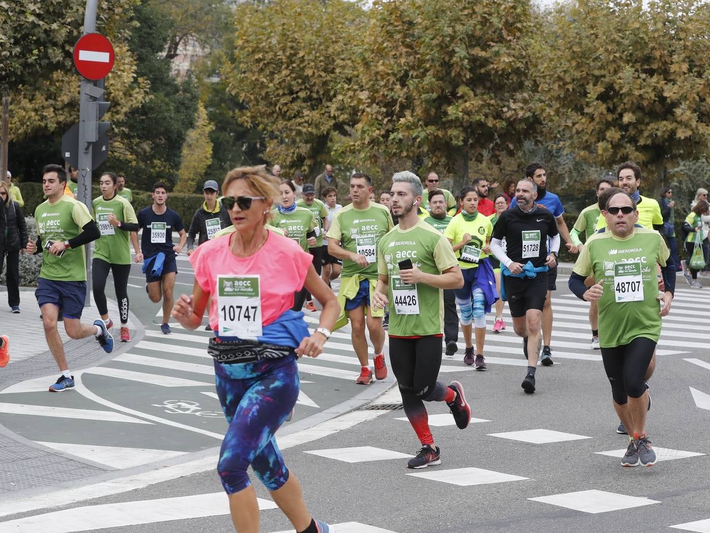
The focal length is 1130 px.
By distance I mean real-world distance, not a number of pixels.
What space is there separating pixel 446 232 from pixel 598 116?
15.7 m

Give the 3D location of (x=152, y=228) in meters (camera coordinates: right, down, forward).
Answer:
(-2.57, -0.48, 14.41)

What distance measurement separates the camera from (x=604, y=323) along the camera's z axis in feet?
24.5

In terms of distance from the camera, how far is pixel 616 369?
24.4ft

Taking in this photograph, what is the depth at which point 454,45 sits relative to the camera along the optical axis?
2797 centimetres

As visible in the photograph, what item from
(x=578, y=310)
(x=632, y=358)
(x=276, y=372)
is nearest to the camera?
(x=276, y=372)

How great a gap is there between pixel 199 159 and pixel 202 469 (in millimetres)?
54989

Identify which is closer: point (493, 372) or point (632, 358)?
point (632, 358)

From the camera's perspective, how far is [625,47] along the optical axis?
27.0 meters

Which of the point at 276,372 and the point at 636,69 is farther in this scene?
the point at 636,69

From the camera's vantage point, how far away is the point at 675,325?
1656 cm

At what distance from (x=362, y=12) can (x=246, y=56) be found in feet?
14.5

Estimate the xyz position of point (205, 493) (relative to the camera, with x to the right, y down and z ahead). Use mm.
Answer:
(-874, 1327, 6631)

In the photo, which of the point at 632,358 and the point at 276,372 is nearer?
the point at 276,372

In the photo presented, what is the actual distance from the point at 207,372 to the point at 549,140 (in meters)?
21.0

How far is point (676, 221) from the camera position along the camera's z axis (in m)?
34.6

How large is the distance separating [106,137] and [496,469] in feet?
31.8

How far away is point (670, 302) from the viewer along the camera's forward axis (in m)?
7.54

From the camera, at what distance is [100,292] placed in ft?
43.3

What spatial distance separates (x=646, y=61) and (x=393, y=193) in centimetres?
2087

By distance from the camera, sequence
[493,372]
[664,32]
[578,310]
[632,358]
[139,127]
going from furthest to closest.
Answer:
[139,127], [664,32], [578,310], [493,372], [632,358]

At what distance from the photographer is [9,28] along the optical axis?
47.8 ft

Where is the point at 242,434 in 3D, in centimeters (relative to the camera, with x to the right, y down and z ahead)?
(-48, 71, 478)
